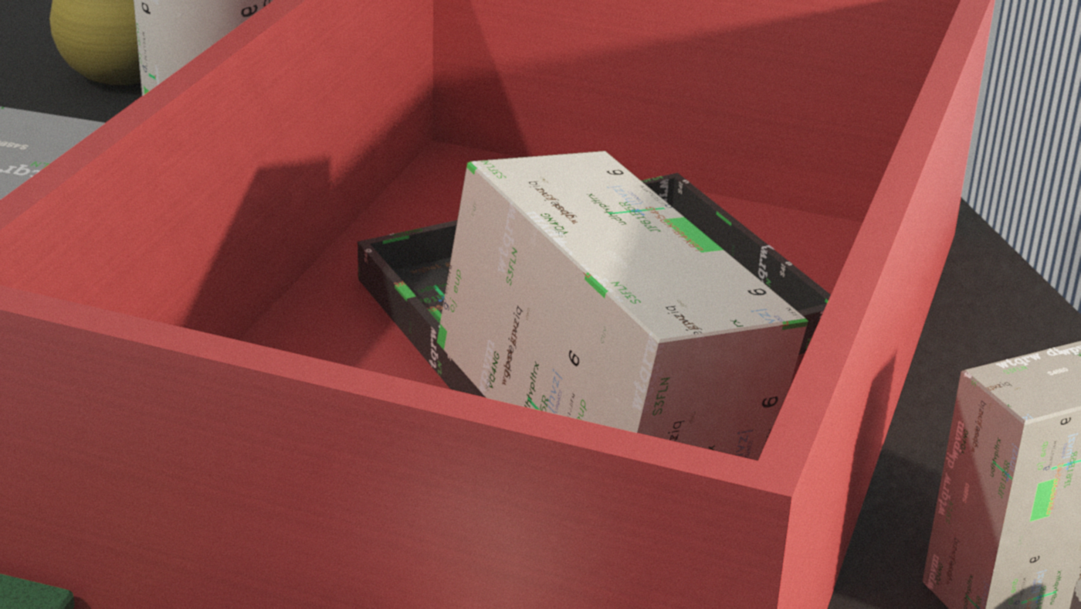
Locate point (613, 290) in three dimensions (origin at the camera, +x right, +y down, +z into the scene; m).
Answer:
(0.023, -0.004, 0.560)

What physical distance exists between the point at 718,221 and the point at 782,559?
1.122 ft

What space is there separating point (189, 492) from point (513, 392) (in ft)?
0.491

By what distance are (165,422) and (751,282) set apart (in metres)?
0.200

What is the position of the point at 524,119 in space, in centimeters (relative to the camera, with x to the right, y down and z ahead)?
(-0.7, -8.7, 83.4)

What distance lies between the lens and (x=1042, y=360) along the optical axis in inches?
21.73

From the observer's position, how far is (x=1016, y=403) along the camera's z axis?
20.90 inches

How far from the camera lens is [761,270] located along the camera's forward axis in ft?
2.438

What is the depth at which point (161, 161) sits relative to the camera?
0.611 meters

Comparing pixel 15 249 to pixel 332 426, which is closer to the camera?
pixel 332 426

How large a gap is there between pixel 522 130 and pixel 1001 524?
36.2 centimetres

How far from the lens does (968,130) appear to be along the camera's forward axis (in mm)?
750

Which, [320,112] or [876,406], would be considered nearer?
[876,406]

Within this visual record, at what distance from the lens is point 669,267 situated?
58.1cm

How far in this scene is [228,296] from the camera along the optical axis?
681 millimetres

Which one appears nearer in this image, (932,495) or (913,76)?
(932,495)

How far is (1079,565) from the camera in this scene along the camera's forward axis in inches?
22.39
